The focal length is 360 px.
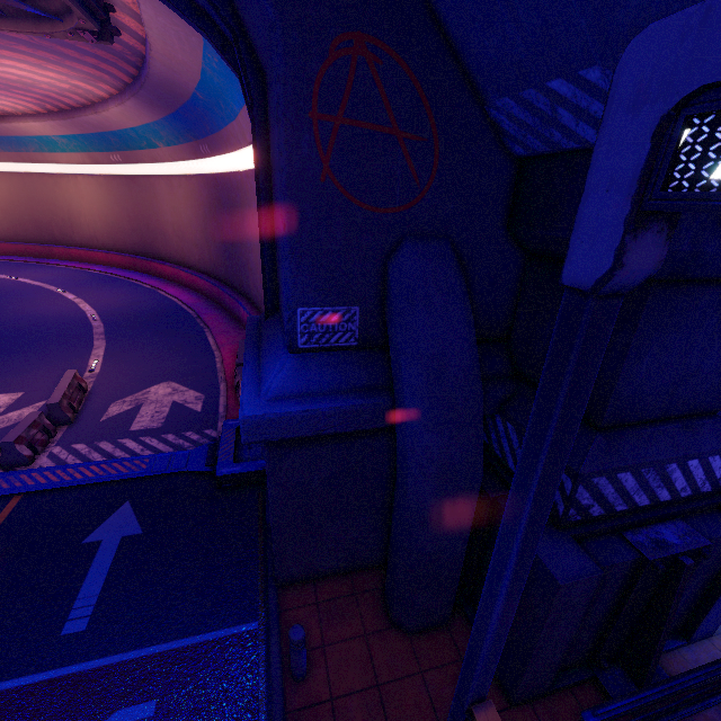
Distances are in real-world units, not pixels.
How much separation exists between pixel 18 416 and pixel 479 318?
47.1 ft

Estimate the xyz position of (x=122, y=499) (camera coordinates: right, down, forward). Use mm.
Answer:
(-5716, 3338, 8648)

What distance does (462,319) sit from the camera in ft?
16.1

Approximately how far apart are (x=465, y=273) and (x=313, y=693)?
6608 millimetres

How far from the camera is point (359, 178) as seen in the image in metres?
4.59

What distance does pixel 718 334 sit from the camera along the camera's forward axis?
4.37 meters

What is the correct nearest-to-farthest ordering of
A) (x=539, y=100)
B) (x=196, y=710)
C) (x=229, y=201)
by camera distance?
(x=539, y=100), (x=196, y=710), (x=229, y=201)

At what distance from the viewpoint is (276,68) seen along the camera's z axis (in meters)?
3.93

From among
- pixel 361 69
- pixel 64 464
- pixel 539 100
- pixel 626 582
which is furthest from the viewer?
pixel 64 464

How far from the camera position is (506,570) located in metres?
2.54

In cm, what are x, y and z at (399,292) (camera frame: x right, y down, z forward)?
(53, -94, 495)

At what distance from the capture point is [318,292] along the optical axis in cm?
504

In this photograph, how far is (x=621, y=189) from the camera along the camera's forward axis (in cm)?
150

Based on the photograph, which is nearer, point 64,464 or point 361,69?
point 361,69

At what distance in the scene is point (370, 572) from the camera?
700cm

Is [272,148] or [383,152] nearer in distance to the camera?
[383,152]

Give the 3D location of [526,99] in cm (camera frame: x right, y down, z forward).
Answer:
(183, -288, 398)

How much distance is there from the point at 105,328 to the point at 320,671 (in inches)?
780

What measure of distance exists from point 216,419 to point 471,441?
9.40 metres

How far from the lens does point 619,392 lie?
434cm

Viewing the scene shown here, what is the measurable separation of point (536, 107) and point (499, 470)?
16.1 ft

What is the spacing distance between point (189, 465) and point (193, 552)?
275cm

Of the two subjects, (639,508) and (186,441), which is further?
(186,441)
